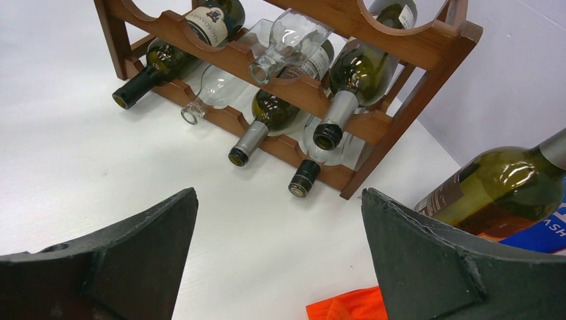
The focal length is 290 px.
**Depth to the spot at pixel (376, 31), please. Report lengths in cm. Format: JSON**
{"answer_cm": 25.7}

**Estimate depth: the spot at pixel (59, 121). Report lengths in cm. Format: JSON**
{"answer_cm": 40.9}

**What's the camera depth reading for the spot at pixel (564, 151), in cm? Format: JSON**
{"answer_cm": 21.4}

**Does the spot at pixel (129, 143) lie beyond 30 centimeters of the camera? Format: JSON**
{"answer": true}

**Looking at this photo, what's the depth of the spot at pixel (75, 139), in cm? Format: JSON**
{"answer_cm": 39.9}

**Is the separation between the spot at pixel (420, 47) and the camera under 30 centimeters? Format: JSON**
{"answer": true}

